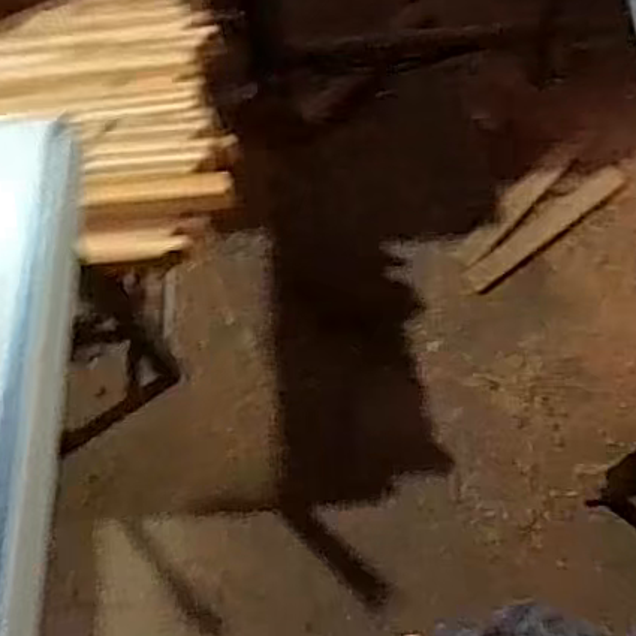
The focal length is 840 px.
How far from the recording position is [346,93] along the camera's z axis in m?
1.769

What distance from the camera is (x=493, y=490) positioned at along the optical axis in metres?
1.464

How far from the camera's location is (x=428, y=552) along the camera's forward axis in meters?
1.457

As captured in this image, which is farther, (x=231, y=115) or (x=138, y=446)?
(x=231, y=115)

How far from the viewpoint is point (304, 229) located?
181.1 centimetres

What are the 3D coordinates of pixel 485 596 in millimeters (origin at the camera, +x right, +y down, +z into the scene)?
(283, 470, 1418)

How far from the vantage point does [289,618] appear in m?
1.398

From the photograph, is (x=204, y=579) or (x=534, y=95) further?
(x=534, y=95)

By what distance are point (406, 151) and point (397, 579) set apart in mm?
866

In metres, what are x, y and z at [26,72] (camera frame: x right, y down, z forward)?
(-0.419, -0.352, 1.198)

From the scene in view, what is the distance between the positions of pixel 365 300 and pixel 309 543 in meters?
0.558

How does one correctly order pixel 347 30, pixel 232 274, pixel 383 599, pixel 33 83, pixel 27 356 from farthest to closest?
pixel 347 30 > pixel 232 274 > pixel 383 599 > pixel 33 83 > pixel 27 356

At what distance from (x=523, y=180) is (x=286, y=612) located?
92.3 centimetres

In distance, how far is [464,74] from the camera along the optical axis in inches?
67.23

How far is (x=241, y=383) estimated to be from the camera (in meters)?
1.538

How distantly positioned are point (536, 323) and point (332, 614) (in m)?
0.635

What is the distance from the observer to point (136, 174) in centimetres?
112.2

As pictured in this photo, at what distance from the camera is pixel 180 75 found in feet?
3.883

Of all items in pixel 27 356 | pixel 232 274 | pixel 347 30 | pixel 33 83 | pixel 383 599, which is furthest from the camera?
pixel 347 30

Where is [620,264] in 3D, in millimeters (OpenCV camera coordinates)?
(560, -100, 1552)

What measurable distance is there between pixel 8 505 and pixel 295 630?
918mm

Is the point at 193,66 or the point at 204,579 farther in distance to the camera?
the point at 204,579

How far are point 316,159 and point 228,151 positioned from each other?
2.144 feet
